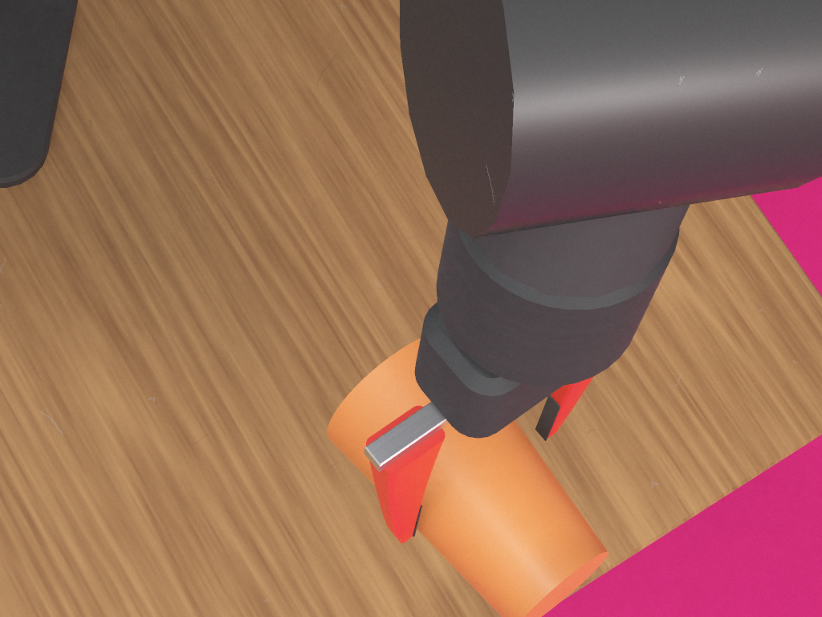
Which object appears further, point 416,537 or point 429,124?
point 416,537

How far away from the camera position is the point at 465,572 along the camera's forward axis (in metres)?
0.573

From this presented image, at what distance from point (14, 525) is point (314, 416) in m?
0.158

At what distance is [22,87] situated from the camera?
75.5 centimetres

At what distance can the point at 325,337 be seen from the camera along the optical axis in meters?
0.750

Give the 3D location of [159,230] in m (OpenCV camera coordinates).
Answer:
(-0.134, -0.042, 0.753)

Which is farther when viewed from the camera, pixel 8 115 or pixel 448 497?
pixel 8 115

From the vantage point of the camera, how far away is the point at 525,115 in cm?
29.4

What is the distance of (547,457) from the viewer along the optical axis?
0.751 metres

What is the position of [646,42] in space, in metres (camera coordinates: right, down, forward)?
(0.050, -0.056, 0.297)

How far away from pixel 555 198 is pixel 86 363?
1.494 feet

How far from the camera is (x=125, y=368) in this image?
72.3 cm

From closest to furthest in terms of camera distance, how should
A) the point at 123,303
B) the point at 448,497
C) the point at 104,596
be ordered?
the point at 448,497, the point at 104,596, the point at 123,303

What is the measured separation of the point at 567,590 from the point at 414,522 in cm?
7.6

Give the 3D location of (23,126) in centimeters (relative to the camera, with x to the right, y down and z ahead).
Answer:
(-20.5, -9.6, 74.8)

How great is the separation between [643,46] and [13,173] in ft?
1.672

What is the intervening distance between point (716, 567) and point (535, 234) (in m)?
1.128

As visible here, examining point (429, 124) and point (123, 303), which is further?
point (123, 303)

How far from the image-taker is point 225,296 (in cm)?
74.7

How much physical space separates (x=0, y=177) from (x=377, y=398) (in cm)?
27.6

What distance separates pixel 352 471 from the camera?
727 mm

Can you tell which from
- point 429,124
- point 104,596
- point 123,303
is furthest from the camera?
point 123,303

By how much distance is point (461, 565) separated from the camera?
0.572 meters
